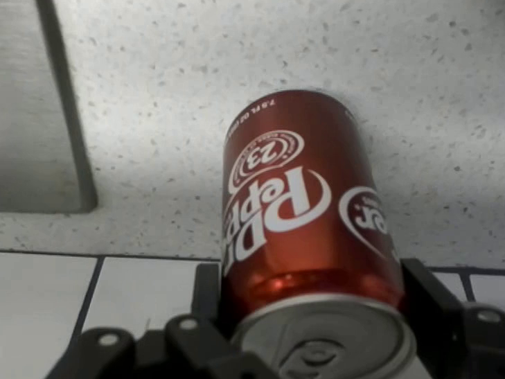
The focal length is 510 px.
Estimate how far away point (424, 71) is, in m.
0.197
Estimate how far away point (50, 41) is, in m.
0.201
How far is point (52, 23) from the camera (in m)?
0.197
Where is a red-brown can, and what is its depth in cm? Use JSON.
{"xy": [313, 288], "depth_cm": 13.3}
